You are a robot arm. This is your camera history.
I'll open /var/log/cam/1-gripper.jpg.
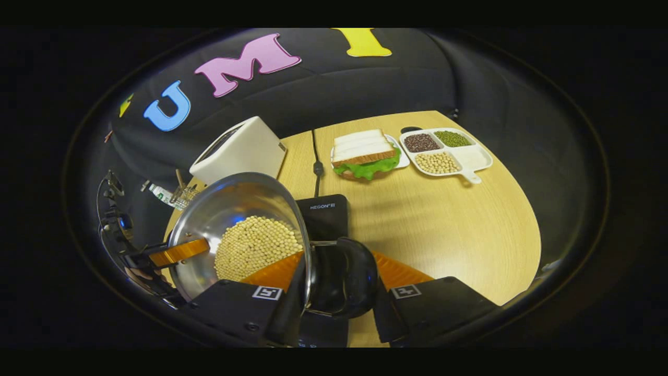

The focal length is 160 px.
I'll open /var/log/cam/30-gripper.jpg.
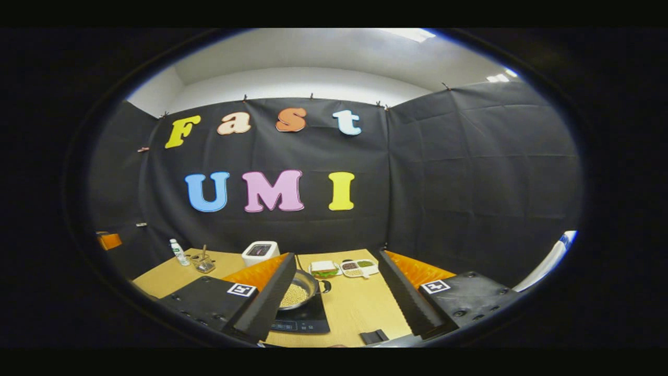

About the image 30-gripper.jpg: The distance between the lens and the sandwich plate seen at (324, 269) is 24.0 inches.
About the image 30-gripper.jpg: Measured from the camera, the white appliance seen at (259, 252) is 24.4 inches away.
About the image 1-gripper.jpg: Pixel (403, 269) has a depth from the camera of 3.7 inches.
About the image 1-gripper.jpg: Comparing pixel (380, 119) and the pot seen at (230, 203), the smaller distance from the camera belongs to the pot seen at (230, 203).
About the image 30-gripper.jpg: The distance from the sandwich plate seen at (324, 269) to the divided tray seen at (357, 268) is 6.1 inches.
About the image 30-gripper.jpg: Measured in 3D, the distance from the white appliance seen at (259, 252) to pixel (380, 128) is 47.1 inches.
